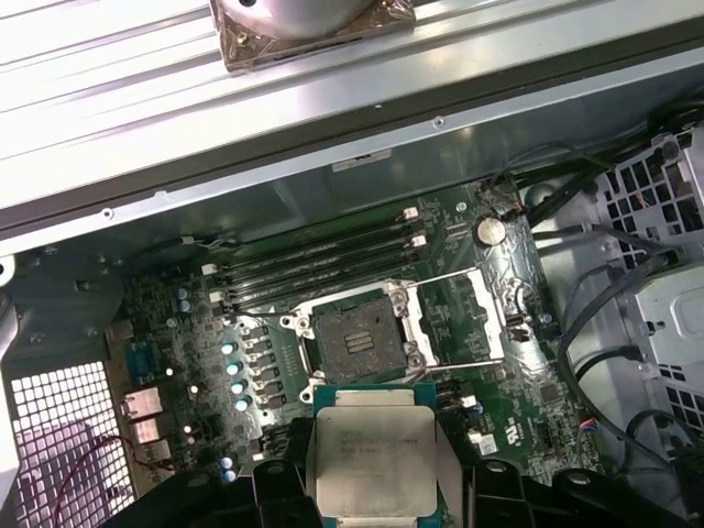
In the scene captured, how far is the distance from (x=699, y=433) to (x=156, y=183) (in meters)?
0.365

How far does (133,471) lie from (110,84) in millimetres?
296

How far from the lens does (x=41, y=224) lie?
174mm

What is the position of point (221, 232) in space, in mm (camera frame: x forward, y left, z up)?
(294, 86, 24)

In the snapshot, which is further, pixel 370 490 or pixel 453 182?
pixel 453 182

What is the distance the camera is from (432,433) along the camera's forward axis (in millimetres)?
157

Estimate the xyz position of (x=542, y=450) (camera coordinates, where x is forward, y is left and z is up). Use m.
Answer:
(0.307, -0.137, -0.129)

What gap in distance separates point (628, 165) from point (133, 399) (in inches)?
14.36

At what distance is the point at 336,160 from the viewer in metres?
0.175

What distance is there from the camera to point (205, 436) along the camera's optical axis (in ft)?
1.013

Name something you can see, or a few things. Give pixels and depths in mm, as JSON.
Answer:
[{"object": "case", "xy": [386, 187], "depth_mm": 282}, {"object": "cpu cover", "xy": [468, 319], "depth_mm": 315}]

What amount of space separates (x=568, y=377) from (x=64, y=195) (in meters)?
0.315

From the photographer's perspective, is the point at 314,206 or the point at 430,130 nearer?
the point at 430,130

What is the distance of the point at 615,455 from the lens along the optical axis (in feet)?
1.036

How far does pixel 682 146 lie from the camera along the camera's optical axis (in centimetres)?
24.4

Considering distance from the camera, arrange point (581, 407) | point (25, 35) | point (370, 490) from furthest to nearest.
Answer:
point (25, 35)
point (581, 407)
point (370, 490)

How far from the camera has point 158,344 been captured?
318 mm

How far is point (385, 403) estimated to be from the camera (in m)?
0.165
